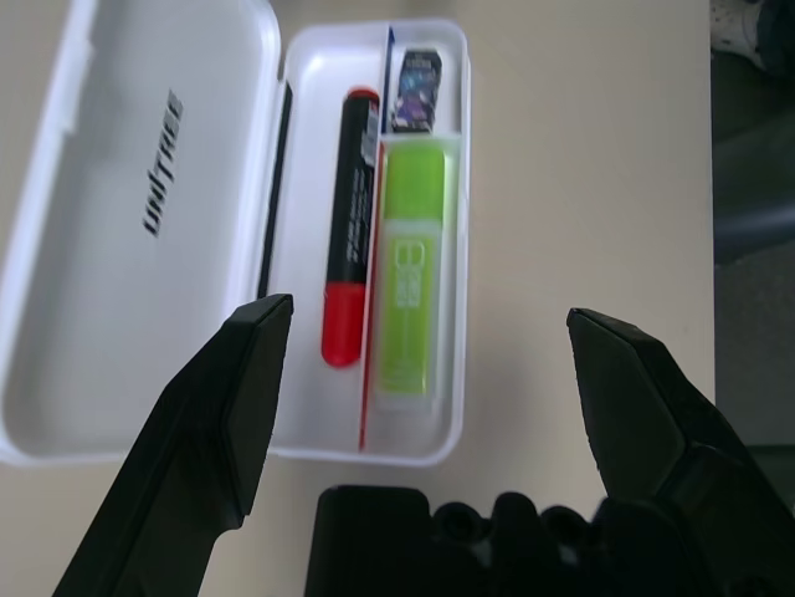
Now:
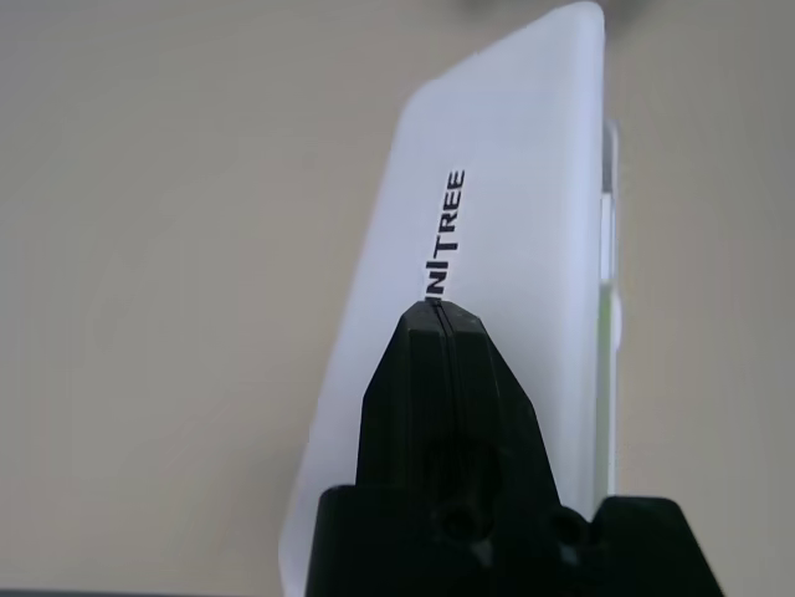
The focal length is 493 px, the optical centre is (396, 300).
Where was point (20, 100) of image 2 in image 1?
out of view
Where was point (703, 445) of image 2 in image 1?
[523, 311]
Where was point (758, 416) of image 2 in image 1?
[561, 285]
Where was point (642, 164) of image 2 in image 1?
[488, 83]
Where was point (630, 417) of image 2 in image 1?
[474, 297]
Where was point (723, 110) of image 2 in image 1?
[554, 26]
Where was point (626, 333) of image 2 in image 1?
[472, 233]
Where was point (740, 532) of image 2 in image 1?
[543, 367]
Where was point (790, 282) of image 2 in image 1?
[591, 180]
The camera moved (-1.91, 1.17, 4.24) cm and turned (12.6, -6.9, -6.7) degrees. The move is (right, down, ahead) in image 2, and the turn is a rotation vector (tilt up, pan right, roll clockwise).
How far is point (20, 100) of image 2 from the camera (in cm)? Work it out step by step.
Same point in image 1: out of view, so can't triangulate
Depth ~ 30.1 cm
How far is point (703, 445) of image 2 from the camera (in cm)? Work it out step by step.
Same point in image 1: (523, 311)
Lens distortion: small
Without the rotation = (523, 311) rotated by (-12.6, 6.9, 6.7) degrees = (585, 444)
Shift in x = 585 - 703 = -118 px
Pixels from centre = 585 - 396 = 189 px
Depth = (focal length * move right - pixels from centre * move ahead) / shift = (493 * (-1.91) - 189 * 4.24) / (-118) = (-941.63 - 801.36) / (-118) = -1742.99 / (-118) = 14.8 cm
